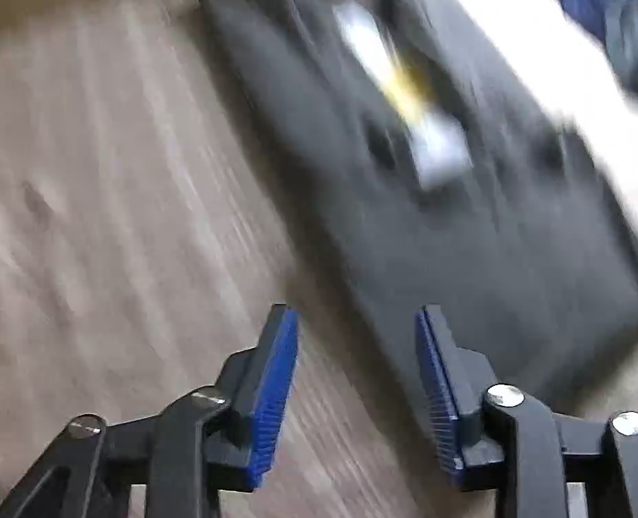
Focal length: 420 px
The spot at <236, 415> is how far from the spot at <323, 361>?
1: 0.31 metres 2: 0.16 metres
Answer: 2: 0.16 metres
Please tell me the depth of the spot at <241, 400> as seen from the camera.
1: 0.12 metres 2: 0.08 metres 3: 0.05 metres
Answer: 2: 0.08 metres
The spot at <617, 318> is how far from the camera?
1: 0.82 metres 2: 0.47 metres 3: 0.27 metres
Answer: 3: 0.27 metres
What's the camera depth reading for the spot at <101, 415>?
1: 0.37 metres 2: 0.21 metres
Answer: 2: 0.21 metres
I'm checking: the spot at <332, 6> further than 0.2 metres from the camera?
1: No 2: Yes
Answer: 2: Yes
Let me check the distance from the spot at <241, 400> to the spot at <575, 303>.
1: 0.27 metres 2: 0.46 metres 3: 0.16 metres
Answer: 1: 0.27 metres
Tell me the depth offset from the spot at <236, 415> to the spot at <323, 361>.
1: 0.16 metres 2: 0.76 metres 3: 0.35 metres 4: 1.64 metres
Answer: 1: 0.16 metres
